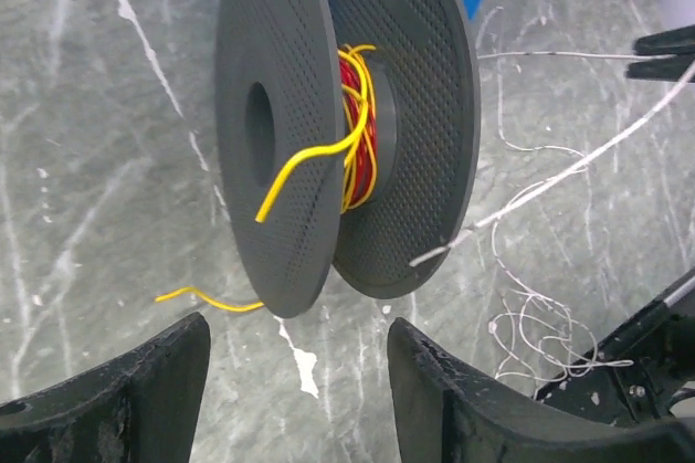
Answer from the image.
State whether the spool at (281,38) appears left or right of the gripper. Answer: Left
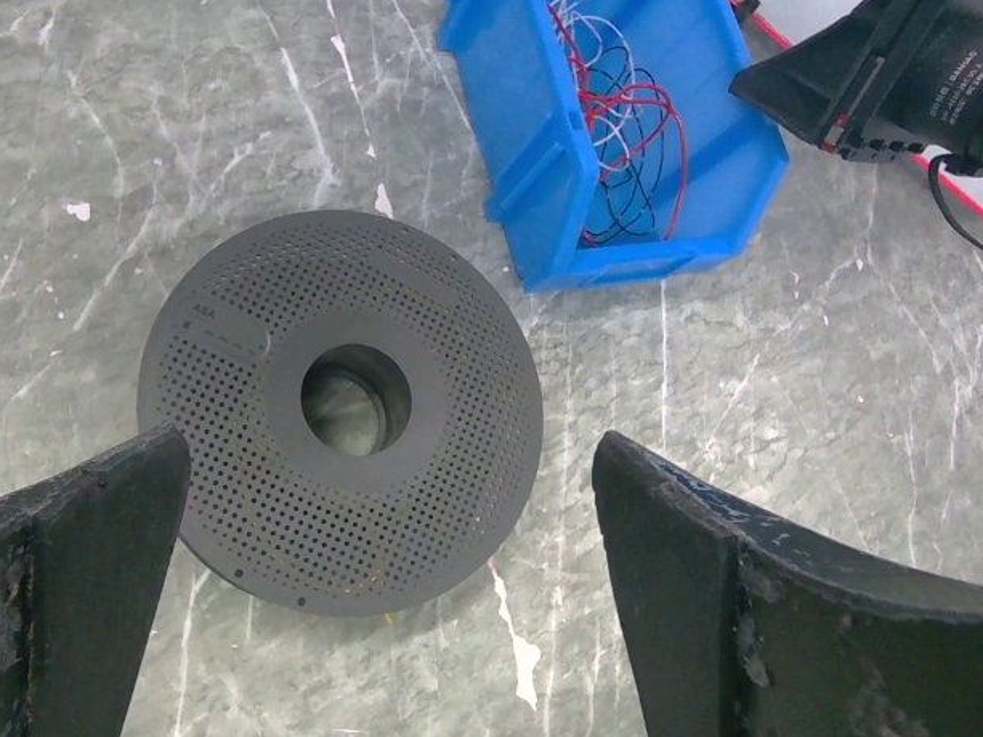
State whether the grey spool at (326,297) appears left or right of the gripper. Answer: Left
